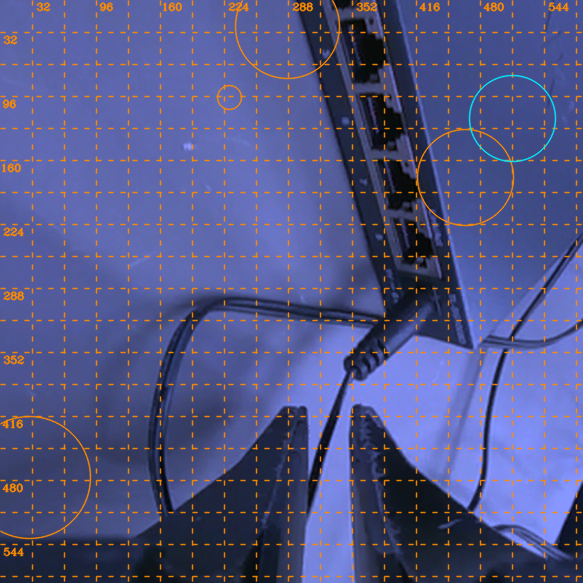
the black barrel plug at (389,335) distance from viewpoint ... 6.3 inches
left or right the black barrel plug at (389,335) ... right
